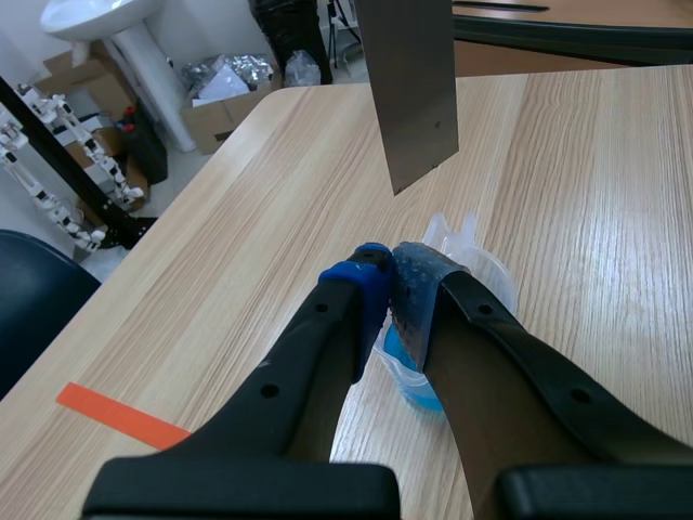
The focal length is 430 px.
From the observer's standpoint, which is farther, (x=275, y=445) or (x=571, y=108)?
(x=571, y=108)

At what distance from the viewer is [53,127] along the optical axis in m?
1.595

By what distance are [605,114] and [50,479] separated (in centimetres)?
62.2

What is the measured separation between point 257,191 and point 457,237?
0.311 metres

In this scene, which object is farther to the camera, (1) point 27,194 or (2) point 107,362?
(1) point 27,194

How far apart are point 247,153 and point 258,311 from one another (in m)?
0.287

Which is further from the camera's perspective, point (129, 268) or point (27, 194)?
point (27, 194)

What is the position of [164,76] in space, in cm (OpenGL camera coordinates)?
(-93.7, 96.4, -212.5)

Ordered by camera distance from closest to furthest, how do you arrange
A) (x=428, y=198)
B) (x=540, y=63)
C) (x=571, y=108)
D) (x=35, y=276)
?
(x=428, y=198), (x=571, y=108), (x=35, y=276), (x=540, y=63)

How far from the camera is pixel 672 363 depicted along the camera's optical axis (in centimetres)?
27.4

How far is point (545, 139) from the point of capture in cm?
45.2

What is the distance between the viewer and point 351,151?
531 millimetres

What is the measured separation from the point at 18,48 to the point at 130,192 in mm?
890

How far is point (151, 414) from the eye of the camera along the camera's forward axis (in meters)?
0.348

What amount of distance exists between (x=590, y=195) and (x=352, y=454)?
306 millimetres

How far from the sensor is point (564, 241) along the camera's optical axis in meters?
0.360

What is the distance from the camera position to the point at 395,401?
30.3 cm

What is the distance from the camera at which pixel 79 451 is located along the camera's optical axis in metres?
0.342

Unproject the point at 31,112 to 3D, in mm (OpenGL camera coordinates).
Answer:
(-1124, 550, -1488)

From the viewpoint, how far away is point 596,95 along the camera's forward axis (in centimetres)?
47.9

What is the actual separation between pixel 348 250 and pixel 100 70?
2212 mm

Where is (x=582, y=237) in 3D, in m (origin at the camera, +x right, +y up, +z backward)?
(0.195, 0.025, -0.357)

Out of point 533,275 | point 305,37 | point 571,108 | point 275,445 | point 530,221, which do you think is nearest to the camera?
point 275,445
